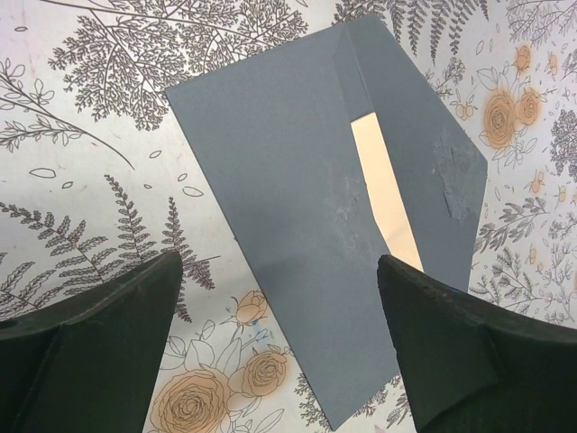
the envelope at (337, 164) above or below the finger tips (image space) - above
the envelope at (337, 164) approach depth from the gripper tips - 0.071 m
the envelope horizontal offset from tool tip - 0.033 m right
